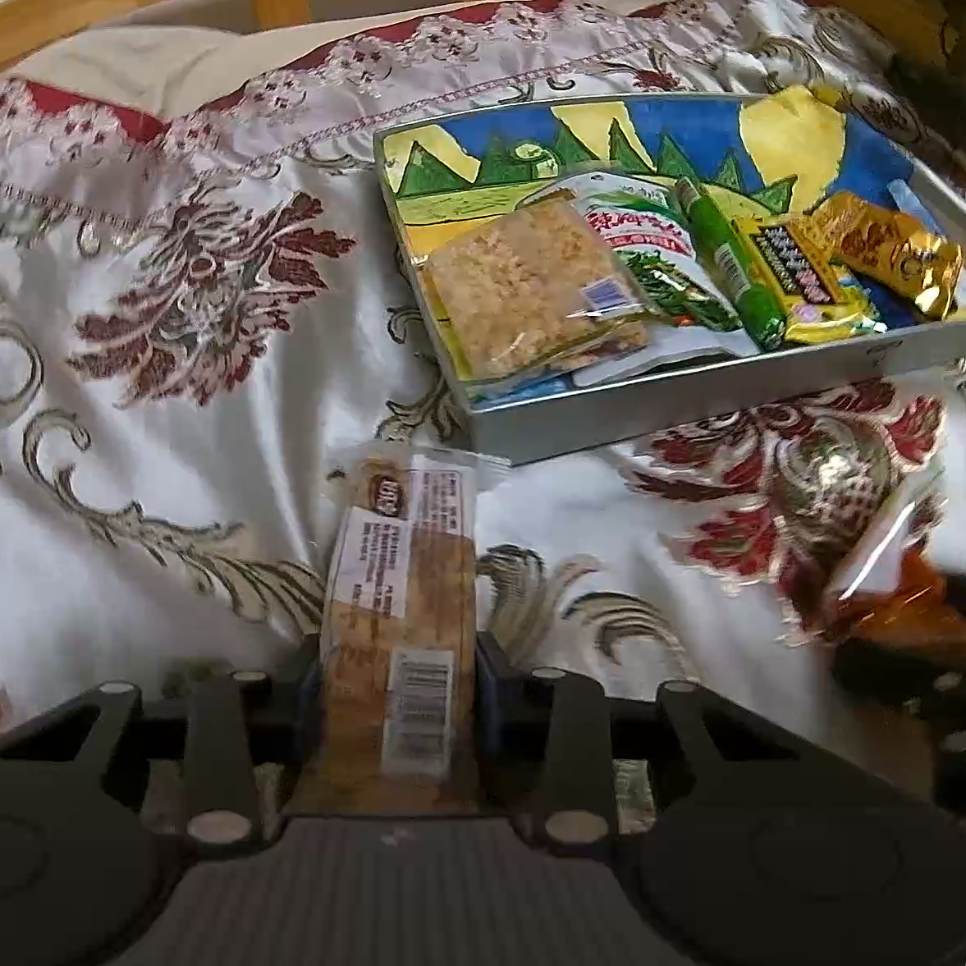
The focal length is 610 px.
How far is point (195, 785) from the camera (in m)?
0.07
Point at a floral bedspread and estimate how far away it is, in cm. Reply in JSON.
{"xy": [58, 372], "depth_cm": 26.7}
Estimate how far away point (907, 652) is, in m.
0.13
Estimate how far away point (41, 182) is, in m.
0.30
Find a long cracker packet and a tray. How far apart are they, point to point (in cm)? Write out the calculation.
Long cracker packet: at (400, 594), depth ≈ 15.2 cm
Tray: at (519, 146), depth ≈ 33.9 cm
Difference in the image plane ≈ 26.5 cm
Depth difference = 33.9 − 15.2 = 18.7 cm
Total distance = √(difference in the image plane² + depth difference²) = √(26.5² + 18.7²) = 32.4 cm
